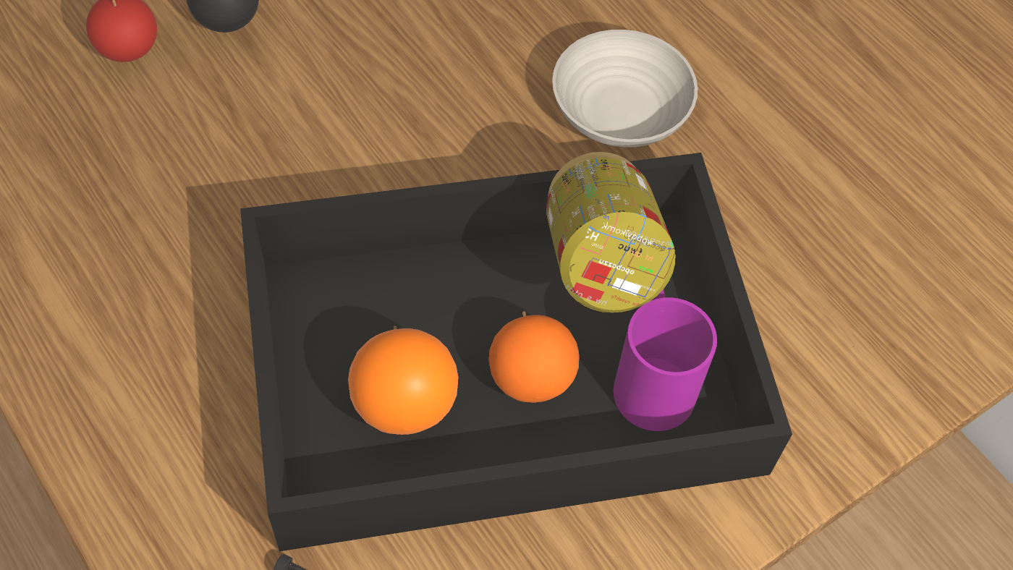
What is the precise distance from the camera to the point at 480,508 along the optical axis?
947 millimetres

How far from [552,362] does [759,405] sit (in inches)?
6.30

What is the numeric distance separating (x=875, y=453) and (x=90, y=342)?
0.633m

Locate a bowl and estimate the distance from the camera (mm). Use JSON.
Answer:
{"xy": [624, 87], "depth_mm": 1191}

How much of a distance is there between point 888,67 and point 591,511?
54.4 cm

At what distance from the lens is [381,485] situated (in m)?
0.899

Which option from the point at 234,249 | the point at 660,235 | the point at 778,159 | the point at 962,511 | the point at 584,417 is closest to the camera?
the point at 660,235

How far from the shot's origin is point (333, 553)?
95.0 cm

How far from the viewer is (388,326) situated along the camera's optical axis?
104.9cm

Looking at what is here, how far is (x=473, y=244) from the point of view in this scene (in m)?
1.094

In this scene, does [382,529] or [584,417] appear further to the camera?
[584,417]

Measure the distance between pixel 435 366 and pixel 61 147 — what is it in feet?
1.407

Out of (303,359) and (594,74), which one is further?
(594,74)

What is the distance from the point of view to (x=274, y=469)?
2.960 ft

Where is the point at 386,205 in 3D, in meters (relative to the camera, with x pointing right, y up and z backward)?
(-0.097, 0.064, -1.032)

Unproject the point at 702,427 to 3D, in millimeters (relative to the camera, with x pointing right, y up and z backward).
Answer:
(155, -113, -1013)

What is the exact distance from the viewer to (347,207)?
102.4 centimetres

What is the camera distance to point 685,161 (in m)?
1.060
